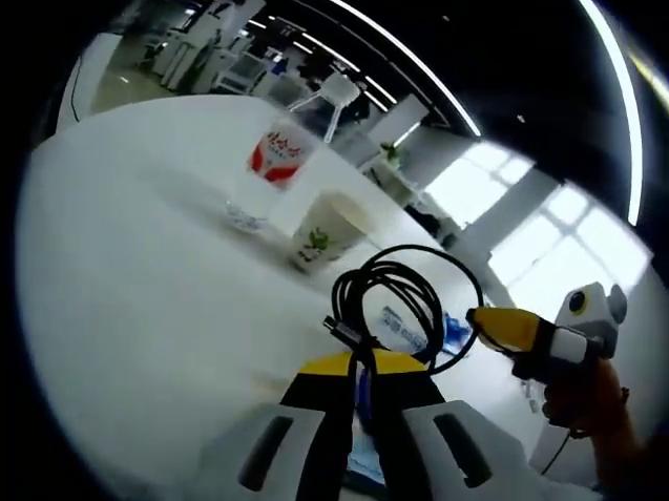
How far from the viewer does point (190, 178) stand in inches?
8.30

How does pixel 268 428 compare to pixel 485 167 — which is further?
pixel 485 167

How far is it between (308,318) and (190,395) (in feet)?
0.429

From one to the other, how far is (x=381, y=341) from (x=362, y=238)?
11.9 centimetres

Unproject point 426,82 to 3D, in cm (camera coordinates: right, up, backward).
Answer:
(188.9, 370.6, -352.0)

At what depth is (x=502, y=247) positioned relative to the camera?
224.9 cm

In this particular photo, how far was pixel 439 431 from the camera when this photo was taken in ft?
0.141

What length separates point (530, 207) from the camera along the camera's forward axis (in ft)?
6.745

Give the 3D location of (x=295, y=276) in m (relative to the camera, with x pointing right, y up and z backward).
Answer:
(-0.041, -0.027, -0.233)

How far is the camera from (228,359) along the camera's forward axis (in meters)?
0.126

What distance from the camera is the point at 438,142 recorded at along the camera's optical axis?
459.2cm

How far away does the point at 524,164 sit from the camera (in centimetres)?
235.0

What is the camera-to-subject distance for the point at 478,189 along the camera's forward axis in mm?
3001

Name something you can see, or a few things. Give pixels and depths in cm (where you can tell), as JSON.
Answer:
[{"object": "clear water bottle", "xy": [286, 146]}, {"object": "coiled black cable", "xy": [403, 304]}, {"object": "paper cup", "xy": [323, 229], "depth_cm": 21.4}]

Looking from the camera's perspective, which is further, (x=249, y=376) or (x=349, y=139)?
(x=349, y=139)

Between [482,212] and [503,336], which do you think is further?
[482,212]

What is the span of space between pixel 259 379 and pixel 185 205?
0.174m

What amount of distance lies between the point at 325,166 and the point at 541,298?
2483 millimetres
